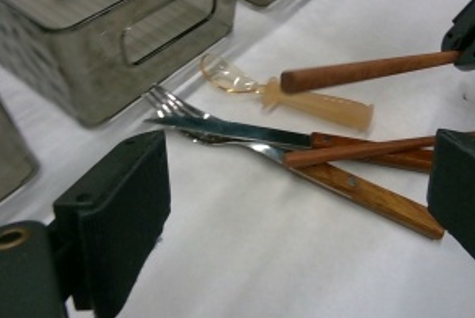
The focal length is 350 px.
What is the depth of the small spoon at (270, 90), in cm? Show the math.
Physical span ≈ 13.4 cm
Opposite edges: (200, 68), (370, 122)
Apparent span = √((370 - 200)² + (122 - 68)²) = 178 px
Distance = focal length · physical span / apparent span = 350 · 13.4 / 178 = 26.3 cm
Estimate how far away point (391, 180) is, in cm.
23.6
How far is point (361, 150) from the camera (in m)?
0.226
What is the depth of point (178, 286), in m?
0.175
